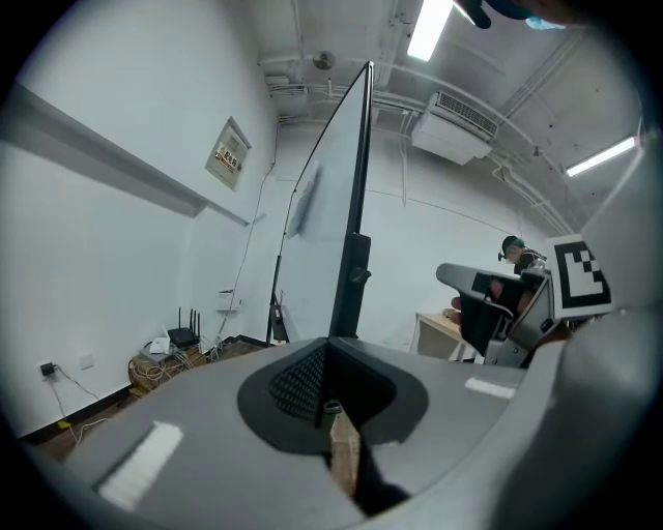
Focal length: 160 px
Please tell me the depth of the point at (263, 174) as seen from the camera.
Answer:
around 1.71 metres
Let me know the depth of the wall sign located at (230, 153).
Answer:
around 1.11 metres
Need depth of the point at (391, 127) from the camera.
Answer:
around 1.77 metres
Estimate how far from the lens the point at (414, 331) is.
Answer:
around 1.76 metres
From where this photo was taken, how far away is the point at (459, 287)?
Answer:
around 0.13 metres
